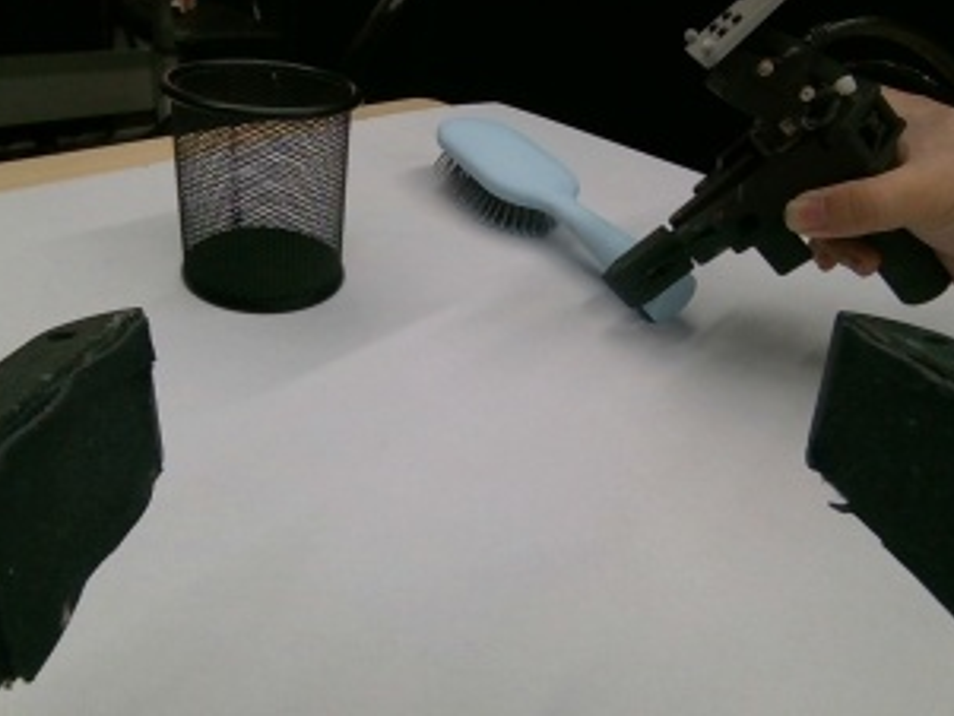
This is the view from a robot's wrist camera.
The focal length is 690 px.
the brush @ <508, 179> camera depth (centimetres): 43.6
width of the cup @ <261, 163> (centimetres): 7.4
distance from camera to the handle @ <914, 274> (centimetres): 31.5
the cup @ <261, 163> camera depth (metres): 0.294
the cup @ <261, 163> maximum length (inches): 4.9
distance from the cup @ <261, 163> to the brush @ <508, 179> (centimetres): 18.7
